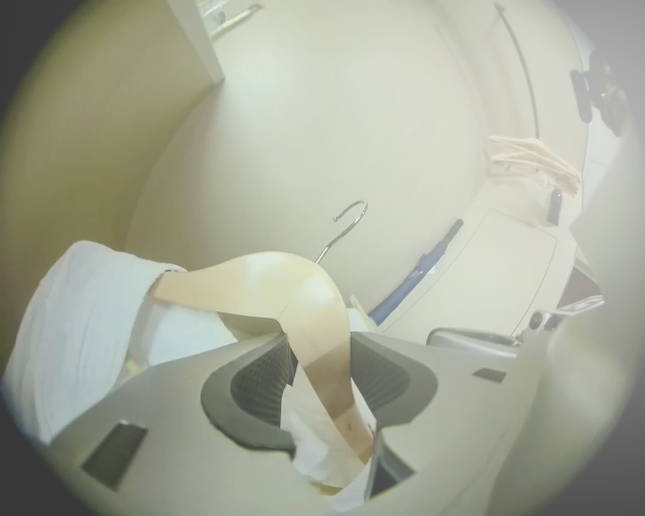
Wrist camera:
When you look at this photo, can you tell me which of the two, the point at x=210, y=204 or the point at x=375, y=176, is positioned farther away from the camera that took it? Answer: The point at x=375, y=176.
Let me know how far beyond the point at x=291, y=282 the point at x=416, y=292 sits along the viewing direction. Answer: Around 19.8 in.
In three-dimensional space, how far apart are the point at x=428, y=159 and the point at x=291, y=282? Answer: Around 23.3 in.
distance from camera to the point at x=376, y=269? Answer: Around 21.2 in.
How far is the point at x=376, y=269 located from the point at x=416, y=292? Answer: Around 9.7 in.
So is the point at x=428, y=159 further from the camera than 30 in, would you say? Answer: Nope.
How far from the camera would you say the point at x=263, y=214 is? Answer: Around 13.4 in.
